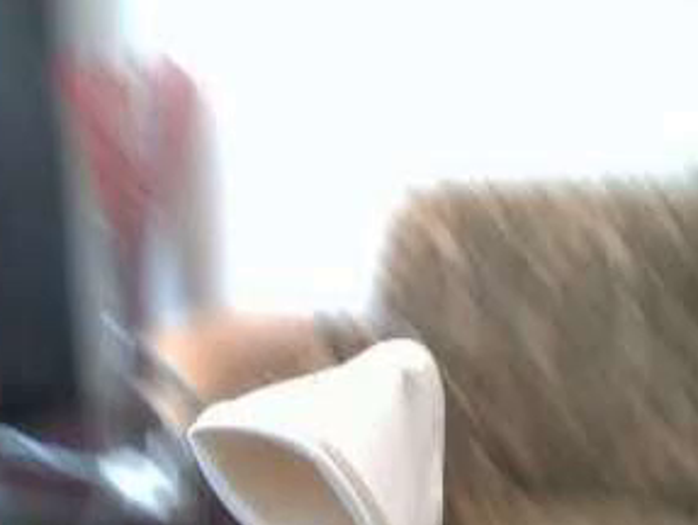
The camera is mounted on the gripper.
1. Can you tell me which is farther away, the spot at pixel <186, 339> or the spot at pixel <93, 501>? Answer in a sentence.
Looking at the spot at pixel <186, 339> and the spot at pixel <93, 501>, the one further back is the spot at pixel <186, 339>.
2. closer one? the spot at pixel <587, 360> / the spot at pixel <273, 3>
Answer in a sentence.
Measured from the camera, the closer of the spot at pixel <587, 360> and the spot at pixel <273, 3> is the spot at pixel <587, 360>.
3. Estimate how far from the lens the spot at pixel <555, 241> is. (Unit: metres) Answer in a sentence.
The spot at pixel <555, 241> lies at roughly 1.75 m from the camera.
4. what depth is the spot at pixel <288, 346> at
(Unit: metres) Answer in a sentence.
The distance from the camera to the spot at pixel <288, 346> is 1.88 m.
